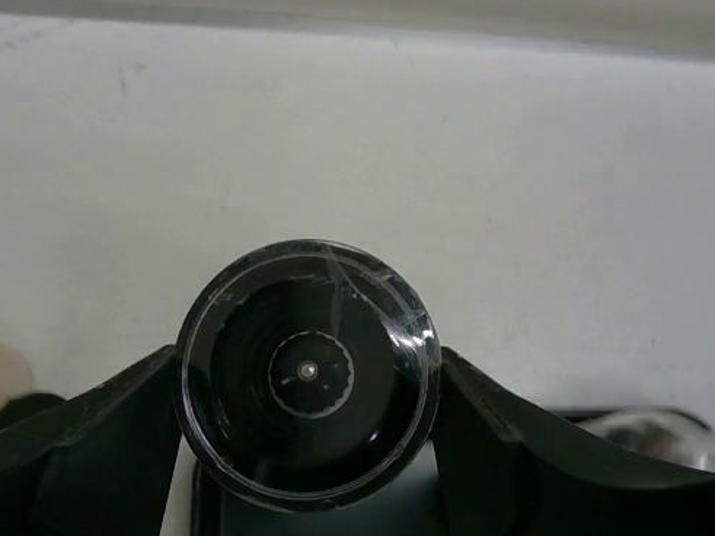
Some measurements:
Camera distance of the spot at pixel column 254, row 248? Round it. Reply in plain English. In this image, the depth of the spot at pixel column 254, row 248 is roughly 40 cm.
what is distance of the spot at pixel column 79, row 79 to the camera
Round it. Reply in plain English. The scene depth at the spot at pixel column 79, row 79 is 44 cm.
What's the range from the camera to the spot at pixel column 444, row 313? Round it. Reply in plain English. The distance from the camera to the spot at pixel column 444, row 313 is 41 cm.
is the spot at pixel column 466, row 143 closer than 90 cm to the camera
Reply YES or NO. YES
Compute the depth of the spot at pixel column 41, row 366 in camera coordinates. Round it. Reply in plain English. The distance between the camera and the spot at pixel column 41, row 366 comes out to 35 cm.
